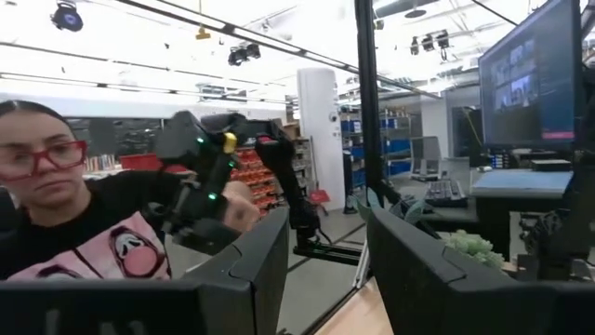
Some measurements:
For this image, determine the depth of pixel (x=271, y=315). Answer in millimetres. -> Maybe 76 millimetres.
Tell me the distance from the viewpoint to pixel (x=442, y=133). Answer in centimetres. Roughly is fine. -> Depth: 524 centimetres.
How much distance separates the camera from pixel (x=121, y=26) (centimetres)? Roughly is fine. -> Around 374 centimetres.
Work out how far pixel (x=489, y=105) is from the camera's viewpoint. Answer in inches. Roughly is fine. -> 58 inches.
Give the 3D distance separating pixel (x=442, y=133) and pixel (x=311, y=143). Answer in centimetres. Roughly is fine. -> Roughly 228 centimetres.
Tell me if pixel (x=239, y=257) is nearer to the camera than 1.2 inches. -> nope
